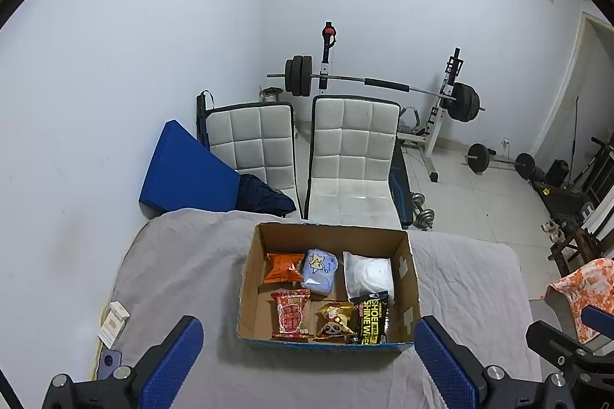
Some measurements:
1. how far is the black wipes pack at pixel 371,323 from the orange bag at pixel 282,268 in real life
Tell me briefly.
Close to 22.0 cm.
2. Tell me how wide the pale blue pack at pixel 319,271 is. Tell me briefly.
Approximately 7.3 cm.
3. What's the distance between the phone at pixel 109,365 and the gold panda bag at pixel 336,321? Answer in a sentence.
My estimate is 54.4 cm.
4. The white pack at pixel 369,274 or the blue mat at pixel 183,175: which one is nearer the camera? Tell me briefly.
The white pack.
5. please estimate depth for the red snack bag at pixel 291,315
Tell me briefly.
Roughly 51.4 cm from the viewpoint.
